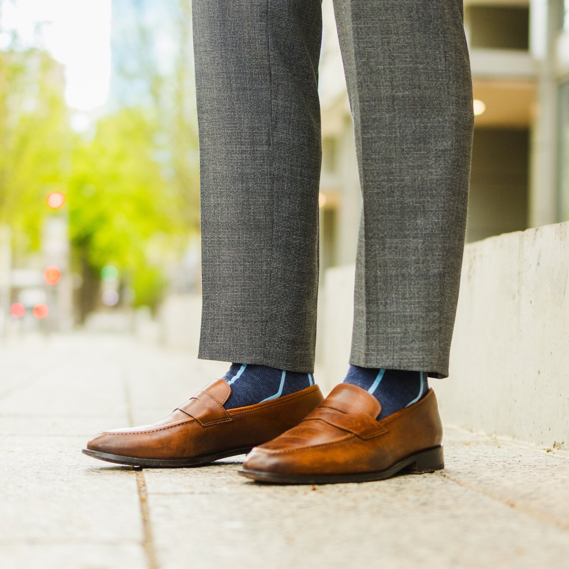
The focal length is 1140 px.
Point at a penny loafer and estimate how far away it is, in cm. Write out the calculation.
Pixel: (204, 429)
Edges: (85, 453), (322, 398)
Apparent size = √((322 − 85)² + (453 − 398)²) = 243 px
Real size ≈ 28.6 cm
Distance from the camera = focal length × real size ÷ apparent size = 1140 × 28.6 ÷ 243 = 134.2 cm
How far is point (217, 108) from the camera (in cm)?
139.1
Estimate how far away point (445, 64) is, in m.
1.28
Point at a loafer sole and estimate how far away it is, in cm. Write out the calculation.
Pixel: (407, 465)
Edges: (241, 475), (443, 462)
Apparent size = √((443 − 241)² + (475 − 462)²) = 202 px
Real size ≈ 22.3 cm
Distance from the camera = focal length × real size ÷ apparent size = 1140 × 22.3 ÷ 202 = 125.9 cm
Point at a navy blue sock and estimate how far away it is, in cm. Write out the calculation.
Pixel: (261, 384)
Edges: (231, 386), (313, 379)
Apparent size = √((313 − 231)² + (386 − 379)²) = 82 px
Real size ≈ 9.9 cm
Distance from the camera = focal length × real size ÷ apparent size = 1140 × 9.9 ÷ 82 = 137.6 cm
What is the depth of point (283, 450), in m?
1.22
